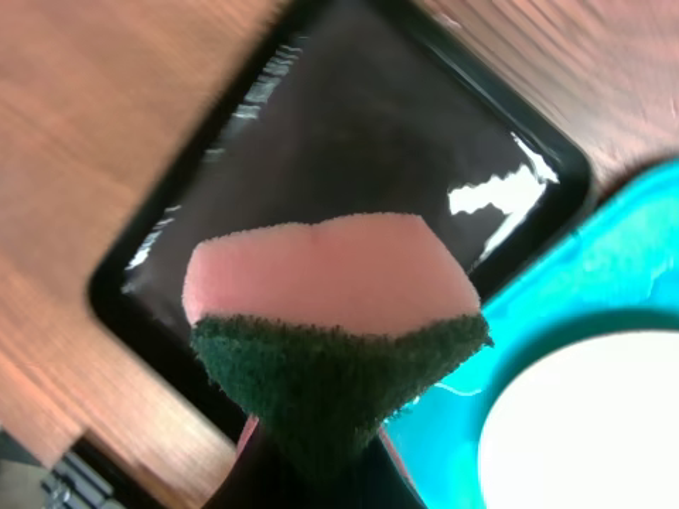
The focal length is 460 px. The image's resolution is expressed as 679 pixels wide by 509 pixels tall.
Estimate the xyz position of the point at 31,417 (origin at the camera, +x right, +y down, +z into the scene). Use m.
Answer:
(-0.264, 0.140, 0.376)

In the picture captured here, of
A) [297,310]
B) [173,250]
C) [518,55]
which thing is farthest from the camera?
[173,250]

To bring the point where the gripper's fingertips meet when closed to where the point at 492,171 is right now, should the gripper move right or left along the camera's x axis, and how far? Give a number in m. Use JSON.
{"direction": "right", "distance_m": 0.095}

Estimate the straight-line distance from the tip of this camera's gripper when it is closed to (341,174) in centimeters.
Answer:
20.8

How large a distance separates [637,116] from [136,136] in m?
0.303

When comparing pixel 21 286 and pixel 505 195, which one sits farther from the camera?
pixel 21 286

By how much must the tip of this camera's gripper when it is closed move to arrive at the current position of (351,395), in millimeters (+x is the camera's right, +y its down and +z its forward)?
(8, -13, -25)

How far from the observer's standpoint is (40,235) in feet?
1.096

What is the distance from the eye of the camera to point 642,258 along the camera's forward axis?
0.269m

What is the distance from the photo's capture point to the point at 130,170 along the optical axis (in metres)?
0.310

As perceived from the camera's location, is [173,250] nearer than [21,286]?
Yes

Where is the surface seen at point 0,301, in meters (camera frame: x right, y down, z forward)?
(-0.275, 0.038, 0.354)

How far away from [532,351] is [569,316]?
0.101 feet

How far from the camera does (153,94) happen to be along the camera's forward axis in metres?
0.296

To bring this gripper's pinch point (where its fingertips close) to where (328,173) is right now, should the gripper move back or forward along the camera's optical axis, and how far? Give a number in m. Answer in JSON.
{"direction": "forward", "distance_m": 0.192}

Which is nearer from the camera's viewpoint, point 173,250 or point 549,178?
point 549,178

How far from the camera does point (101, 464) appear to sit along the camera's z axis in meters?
0.365

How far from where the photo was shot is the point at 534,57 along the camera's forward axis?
0.257 meters

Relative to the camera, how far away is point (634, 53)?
24.9 cm

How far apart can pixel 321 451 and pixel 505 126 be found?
0.786 ft

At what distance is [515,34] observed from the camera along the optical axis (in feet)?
0.839

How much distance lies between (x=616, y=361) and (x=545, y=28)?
196 mm

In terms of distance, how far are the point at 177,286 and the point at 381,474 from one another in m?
0.285

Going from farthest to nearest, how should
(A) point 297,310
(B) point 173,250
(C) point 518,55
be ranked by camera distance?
(B) point 173,250 > (C) point 518,55 > (A) point 297,310

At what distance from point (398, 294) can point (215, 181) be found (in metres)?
0.246

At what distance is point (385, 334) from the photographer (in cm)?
7.0

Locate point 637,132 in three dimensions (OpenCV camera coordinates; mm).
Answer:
(161, -67, 258)
